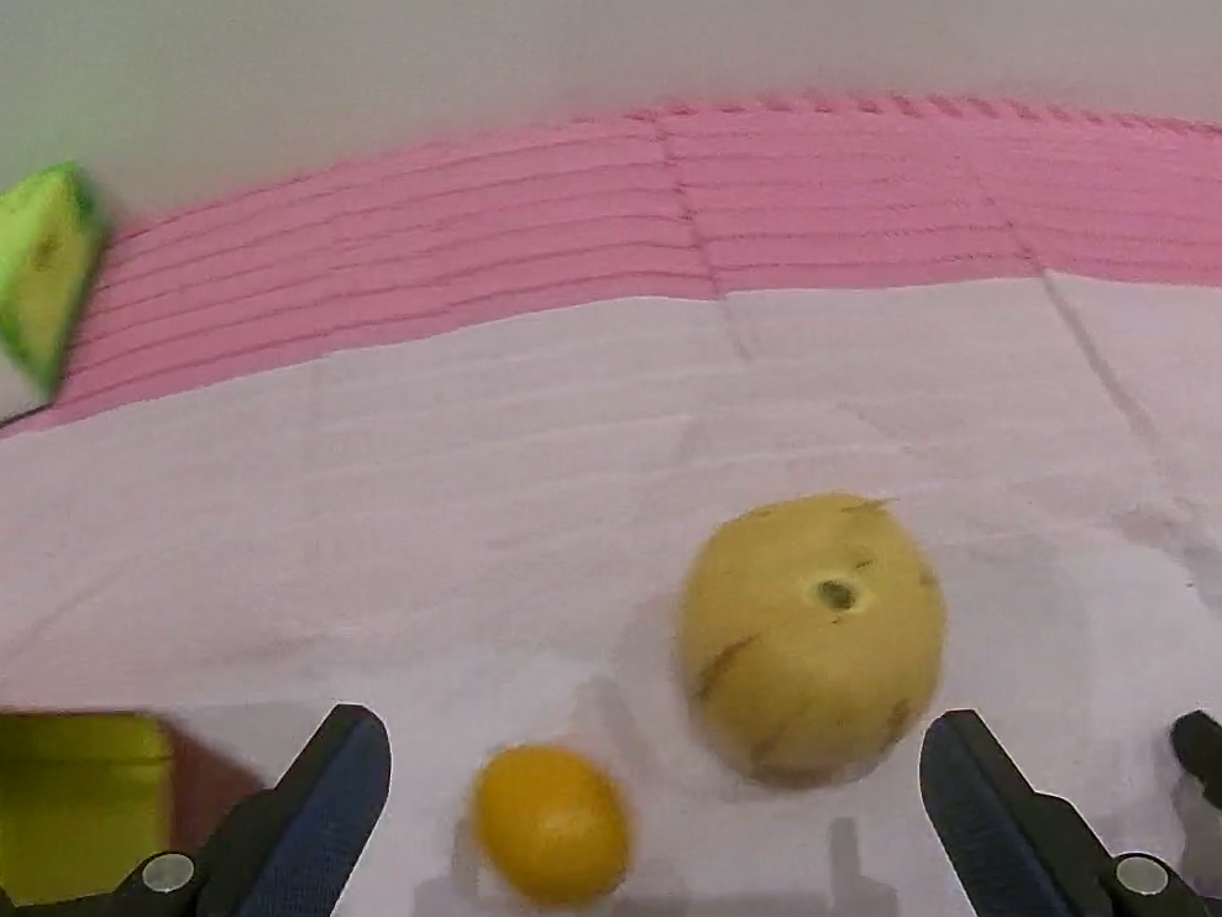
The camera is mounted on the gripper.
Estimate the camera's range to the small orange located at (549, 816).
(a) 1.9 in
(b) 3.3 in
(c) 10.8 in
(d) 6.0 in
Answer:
(d) 6.0 in
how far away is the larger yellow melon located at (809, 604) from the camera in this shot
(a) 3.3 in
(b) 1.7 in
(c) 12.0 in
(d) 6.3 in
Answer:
(d) 6.3 in
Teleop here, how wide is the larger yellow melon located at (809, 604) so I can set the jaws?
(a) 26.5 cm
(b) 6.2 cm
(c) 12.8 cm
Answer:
(b) 6.2 cm
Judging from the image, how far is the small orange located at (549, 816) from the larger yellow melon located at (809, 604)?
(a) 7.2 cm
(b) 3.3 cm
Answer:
(a) 7.2 cm
